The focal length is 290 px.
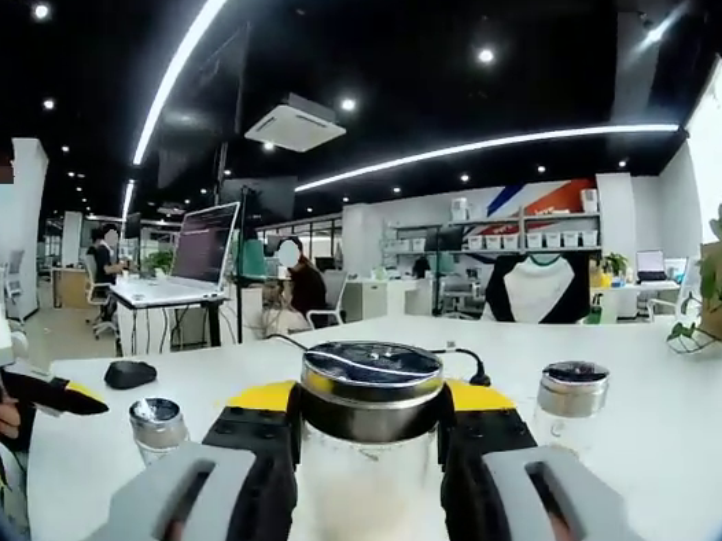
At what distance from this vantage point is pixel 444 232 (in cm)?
379.1

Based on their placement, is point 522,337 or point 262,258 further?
point 262,258

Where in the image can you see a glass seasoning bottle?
[361,475]

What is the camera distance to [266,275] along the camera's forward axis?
6.092 feet

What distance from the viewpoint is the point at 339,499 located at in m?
0.086

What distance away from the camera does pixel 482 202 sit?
502.9 cm

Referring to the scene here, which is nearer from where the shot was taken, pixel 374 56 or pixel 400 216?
pixel 374 56

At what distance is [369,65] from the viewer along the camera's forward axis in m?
2.492

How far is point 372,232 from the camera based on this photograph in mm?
5880

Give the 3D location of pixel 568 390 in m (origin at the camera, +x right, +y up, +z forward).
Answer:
(0.128, -0.078, 0.136)

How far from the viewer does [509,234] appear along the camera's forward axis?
14.759ft

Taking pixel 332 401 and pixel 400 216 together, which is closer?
pixel 332 401

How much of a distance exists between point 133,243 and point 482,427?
4.926 meters

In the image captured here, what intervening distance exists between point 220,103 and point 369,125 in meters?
3.590

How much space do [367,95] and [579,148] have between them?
353.3 cm

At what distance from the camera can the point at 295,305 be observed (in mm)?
2277

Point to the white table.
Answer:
(702, 433)

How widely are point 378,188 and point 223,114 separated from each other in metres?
5.353

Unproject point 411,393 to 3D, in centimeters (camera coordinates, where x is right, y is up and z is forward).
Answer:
(1.6, -4.1, 8.8)

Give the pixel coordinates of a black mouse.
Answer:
(131, 374)
